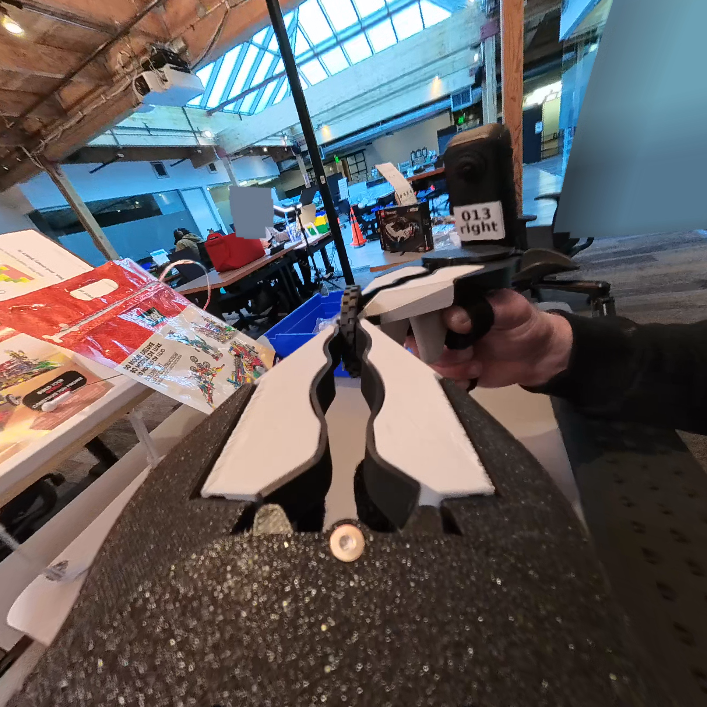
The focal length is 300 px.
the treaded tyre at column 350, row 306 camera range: 14.0 cm.
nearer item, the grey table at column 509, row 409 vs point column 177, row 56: The grey table at column 509, row 409.
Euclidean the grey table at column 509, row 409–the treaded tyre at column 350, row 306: 33.9 cm.
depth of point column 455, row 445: 7.3 cm.
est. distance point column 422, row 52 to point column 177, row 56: 389.9 cm.
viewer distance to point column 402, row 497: 6.8 cm.
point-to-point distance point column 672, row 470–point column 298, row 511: 35.3 cm.
